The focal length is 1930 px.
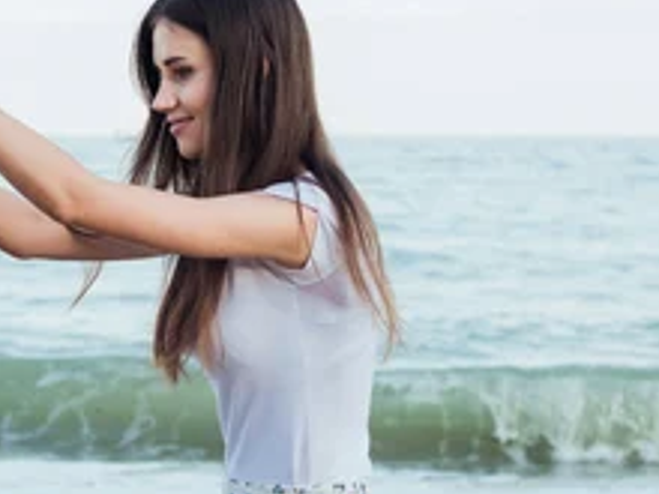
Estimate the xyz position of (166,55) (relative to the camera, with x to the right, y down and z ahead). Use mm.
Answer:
(-382, -449, 4525)

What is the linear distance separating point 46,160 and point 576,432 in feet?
30.3

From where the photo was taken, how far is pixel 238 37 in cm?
444

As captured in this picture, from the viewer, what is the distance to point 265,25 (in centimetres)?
445

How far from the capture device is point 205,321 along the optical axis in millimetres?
4434

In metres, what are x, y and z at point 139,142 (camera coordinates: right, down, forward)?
(-0.47, -0.26, 4.76)

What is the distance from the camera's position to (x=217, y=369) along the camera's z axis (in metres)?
4.49

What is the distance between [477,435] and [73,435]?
2.62 meters

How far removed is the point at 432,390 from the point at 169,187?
8.67 metres

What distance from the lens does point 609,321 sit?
1680 cm

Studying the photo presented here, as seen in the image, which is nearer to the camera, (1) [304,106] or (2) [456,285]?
(1) [304,106]

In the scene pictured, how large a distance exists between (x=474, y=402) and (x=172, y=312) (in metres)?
8.77

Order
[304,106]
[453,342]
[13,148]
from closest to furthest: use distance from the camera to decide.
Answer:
1. [13,148]
2. [304,106]
3. [453,342]

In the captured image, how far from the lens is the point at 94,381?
535 inches

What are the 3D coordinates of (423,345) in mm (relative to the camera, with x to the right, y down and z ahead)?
(753, 795, 15614)

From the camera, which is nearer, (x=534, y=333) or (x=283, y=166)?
(x=283, y=166)

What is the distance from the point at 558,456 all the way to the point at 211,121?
7820mm

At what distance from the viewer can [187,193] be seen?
15.5 feet

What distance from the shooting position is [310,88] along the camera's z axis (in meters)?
4.53

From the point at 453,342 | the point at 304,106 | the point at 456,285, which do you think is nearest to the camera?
the point at 304,106

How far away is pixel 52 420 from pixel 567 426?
3.42 m

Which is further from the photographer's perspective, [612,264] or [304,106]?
[612,264]

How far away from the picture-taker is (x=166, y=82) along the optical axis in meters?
4.56
